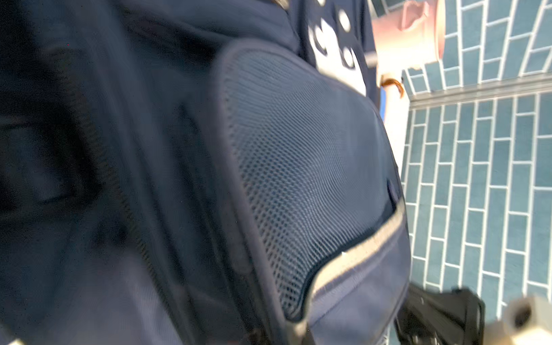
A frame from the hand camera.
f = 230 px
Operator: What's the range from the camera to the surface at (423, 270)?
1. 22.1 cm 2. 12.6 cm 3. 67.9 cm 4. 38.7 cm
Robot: 3
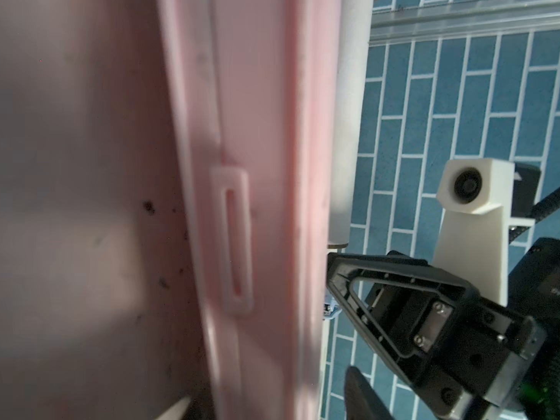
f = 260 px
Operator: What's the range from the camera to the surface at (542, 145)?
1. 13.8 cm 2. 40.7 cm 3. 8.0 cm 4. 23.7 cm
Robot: 2
